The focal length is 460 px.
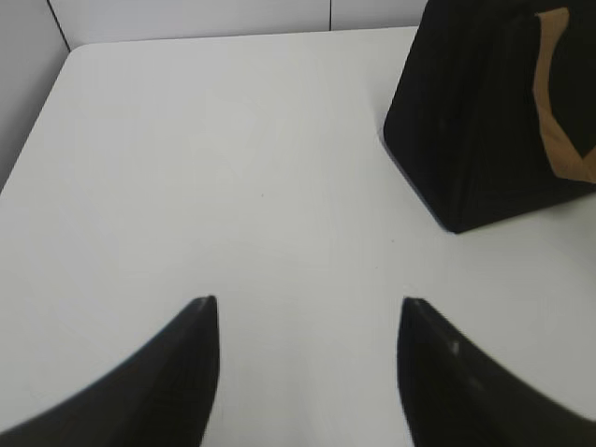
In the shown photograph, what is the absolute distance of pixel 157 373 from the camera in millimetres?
82

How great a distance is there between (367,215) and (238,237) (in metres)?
0.129

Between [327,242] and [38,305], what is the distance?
0.839 feet

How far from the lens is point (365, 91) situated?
23.09 inches

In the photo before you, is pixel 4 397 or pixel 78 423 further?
pixel 4 397

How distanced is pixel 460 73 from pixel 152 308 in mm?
315

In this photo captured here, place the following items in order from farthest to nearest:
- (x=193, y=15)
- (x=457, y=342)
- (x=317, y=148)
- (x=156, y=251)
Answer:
1. (x=193, y=15)
2. (x=317, y=148)
3. (x=156, y=251)
4. (x=457, y=342)

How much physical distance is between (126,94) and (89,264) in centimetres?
26.2

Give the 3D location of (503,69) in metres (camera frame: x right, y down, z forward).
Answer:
(0.148, -0.110, 0.329)

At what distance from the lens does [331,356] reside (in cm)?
36.5

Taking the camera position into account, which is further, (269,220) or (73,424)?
(269,220)

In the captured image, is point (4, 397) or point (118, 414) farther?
point (4, 397)

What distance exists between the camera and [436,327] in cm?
10.0

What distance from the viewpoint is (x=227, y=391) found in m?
0.350

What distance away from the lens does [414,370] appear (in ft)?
0.343

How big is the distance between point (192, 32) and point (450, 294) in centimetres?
52.3

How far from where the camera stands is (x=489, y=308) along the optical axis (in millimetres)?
390

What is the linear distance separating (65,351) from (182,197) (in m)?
0.176

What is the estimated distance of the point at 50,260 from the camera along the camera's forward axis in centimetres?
42.8

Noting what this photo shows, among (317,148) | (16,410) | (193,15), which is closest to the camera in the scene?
(16,410)

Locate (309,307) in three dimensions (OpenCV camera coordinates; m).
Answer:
(0.010, 0.071, 0.393)

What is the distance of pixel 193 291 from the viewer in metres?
0.405

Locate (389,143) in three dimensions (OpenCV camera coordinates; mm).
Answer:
(103, -90, 514)
